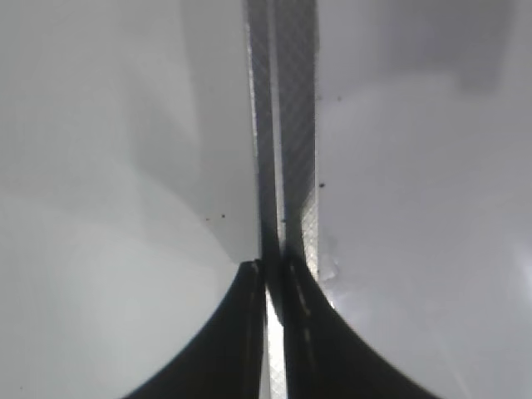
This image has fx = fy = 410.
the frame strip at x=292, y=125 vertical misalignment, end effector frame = up: 5 cm
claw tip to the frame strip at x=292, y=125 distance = 5 cm
